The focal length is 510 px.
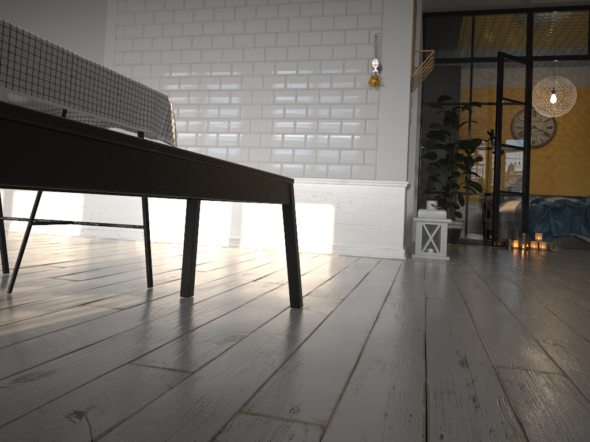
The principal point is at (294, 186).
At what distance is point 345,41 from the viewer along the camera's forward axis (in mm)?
4077

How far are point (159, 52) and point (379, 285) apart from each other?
10.1 feet

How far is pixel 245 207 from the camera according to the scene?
4235 mm

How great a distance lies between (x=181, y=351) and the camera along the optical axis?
1.21m

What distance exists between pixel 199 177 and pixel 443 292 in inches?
64.4

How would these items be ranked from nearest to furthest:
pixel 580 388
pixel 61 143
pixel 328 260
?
pixel 61 143 < pixel 580 388 < pixel 328 260

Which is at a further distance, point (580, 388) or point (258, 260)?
point (258, 260)

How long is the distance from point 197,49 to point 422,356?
3.69 meters

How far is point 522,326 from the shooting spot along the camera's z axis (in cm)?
168

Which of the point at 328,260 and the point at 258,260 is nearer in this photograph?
the point at 258,260

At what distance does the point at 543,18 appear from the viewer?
6347 millimetres

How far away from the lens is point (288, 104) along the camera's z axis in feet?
13.7

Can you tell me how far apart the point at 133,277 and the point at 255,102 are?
223 cm

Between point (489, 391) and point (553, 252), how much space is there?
5.21 meters

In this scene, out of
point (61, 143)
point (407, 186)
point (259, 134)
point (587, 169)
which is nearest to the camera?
point (61, 143)

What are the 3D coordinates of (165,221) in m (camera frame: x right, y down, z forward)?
(-1.12, 0.30, 4.41)

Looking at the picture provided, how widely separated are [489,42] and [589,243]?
288cm

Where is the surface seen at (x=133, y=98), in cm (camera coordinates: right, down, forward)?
(-58, -31, 182)

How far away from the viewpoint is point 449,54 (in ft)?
21.7

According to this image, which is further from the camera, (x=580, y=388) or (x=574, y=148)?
(x=574, y=148)

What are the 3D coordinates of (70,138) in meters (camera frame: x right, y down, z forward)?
(-0.29, -0.06, 0.67)

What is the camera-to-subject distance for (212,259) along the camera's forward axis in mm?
3211

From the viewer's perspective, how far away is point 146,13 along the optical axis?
178 inches
